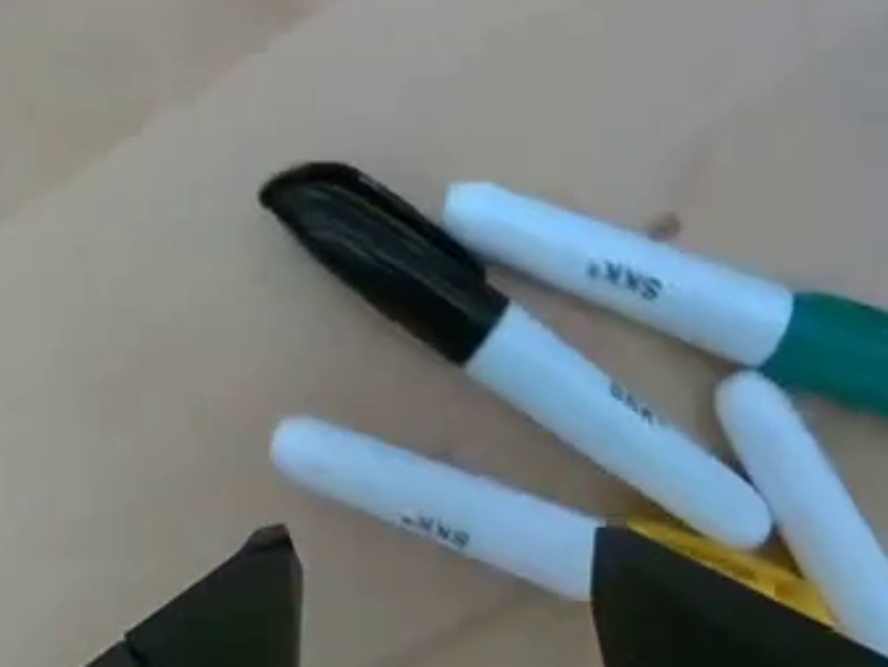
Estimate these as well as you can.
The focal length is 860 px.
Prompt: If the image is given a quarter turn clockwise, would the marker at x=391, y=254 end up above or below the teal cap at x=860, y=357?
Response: Above.

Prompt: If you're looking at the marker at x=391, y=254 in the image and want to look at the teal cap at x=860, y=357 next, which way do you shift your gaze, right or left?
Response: Right.

